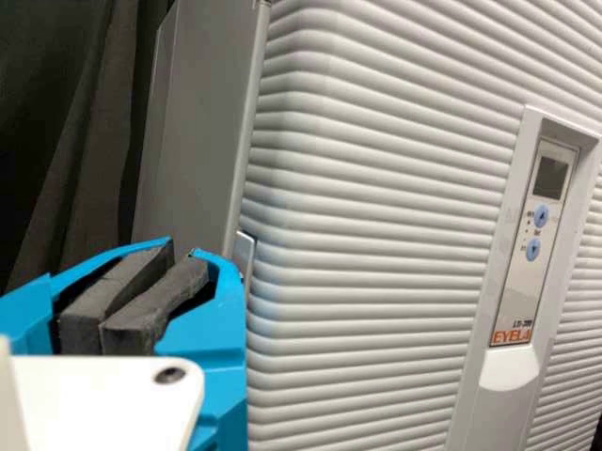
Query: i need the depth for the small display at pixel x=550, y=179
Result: around 9.0 in
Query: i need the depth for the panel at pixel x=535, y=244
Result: around 9.2 in
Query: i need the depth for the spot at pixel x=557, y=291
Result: around 9.9 in
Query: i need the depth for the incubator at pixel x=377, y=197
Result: around 6.8 in
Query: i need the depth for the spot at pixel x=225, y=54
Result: around 7.7 in
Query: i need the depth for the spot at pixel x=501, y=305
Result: around 9.0 in
